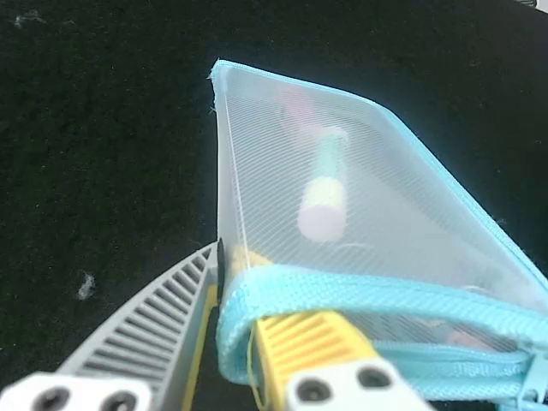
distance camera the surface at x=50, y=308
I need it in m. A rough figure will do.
0.20 m
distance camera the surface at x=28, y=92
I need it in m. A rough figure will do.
0.24 m
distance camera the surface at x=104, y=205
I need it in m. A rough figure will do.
0.23 m
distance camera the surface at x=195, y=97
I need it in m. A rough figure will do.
0.27 m
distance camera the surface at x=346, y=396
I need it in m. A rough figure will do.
0.07 m
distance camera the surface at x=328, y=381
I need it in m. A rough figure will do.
0.07 m
